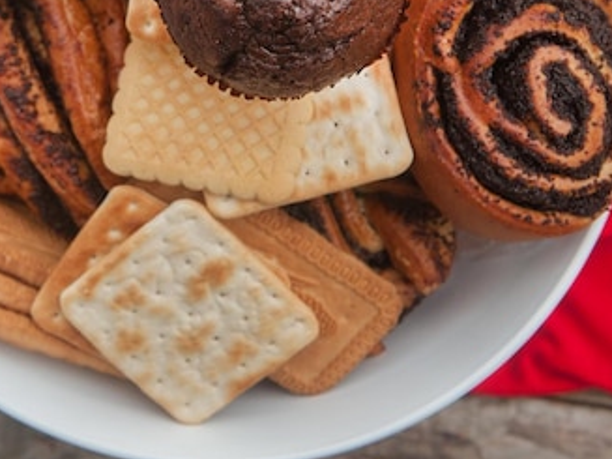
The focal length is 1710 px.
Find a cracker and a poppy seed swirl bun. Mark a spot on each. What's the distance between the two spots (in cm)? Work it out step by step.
Cracker: pixel (188, 313), depth: about 52.4 cm
Poppy seed swirl bun: pixel (521, 79), depth: about 48.8 cm
Gap in the image plane: about 11.8 cm
Depth gap = 52.4 - 48.8 = 3.6 cm
Straight-line distance = sqrt(gap in the image plane^2 + depth gap^2) = sqrt(11.8^2 + 3.6^2) = 12.3 cm
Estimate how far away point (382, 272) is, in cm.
54.0
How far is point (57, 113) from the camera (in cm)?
52.4
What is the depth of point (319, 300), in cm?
52.9
